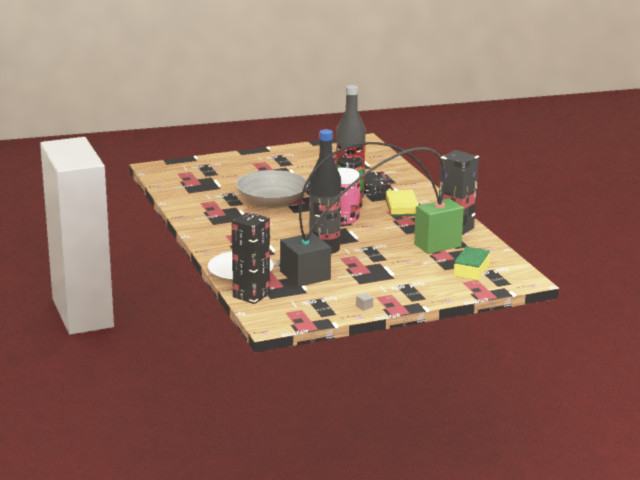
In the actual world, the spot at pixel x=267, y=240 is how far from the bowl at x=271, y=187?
around 62 cm
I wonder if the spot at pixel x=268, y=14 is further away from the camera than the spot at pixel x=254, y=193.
yes
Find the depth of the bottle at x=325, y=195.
around 329 cm
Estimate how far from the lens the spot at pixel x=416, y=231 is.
around 338 cm
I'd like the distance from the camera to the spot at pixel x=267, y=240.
around 309 cm
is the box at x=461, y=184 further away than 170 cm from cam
yes
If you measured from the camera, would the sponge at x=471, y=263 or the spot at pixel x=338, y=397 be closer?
the sponge at x=471, y=263
